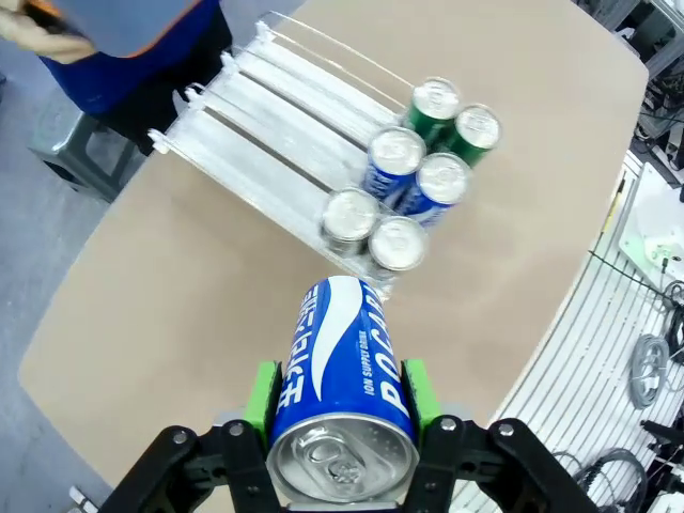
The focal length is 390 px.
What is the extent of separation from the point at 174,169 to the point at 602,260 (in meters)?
0.748

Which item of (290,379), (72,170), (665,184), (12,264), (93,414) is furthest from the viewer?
(12,264)

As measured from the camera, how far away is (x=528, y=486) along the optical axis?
0.263 ft

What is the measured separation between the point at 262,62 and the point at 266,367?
0.505 m

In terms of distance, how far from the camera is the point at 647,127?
4.580 ft

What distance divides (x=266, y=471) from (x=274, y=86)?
0.522 m

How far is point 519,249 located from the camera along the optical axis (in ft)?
1.610

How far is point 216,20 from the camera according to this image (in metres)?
0.607

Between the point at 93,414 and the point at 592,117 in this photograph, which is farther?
the point at 592,117

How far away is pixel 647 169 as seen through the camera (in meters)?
0.657

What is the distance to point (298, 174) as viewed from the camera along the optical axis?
488 millimetres

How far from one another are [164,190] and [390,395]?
46.9cm

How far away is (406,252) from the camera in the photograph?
14.05 inches

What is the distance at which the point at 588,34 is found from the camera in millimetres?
561

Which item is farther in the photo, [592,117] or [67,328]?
[592,117]

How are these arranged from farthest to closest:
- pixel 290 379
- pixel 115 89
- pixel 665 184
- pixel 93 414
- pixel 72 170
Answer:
pixel 72 170
pixel 665 184
pixel 115 89
pixel 93 414
pixel 290 379

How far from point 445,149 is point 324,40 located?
11.15 inches

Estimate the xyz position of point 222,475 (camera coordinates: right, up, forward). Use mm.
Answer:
(-36, -65, 99)

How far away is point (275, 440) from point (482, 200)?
0.467 metres

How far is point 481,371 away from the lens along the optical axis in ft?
1.529

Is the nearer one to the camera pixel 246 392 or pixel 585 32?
pixel 246 392

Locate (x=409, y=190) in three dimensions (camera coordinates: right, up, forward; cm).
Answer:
(6.9, 7.1, 38.5)

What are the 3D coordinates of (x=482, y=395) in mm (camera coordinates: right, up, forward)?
(184, -178, 462)
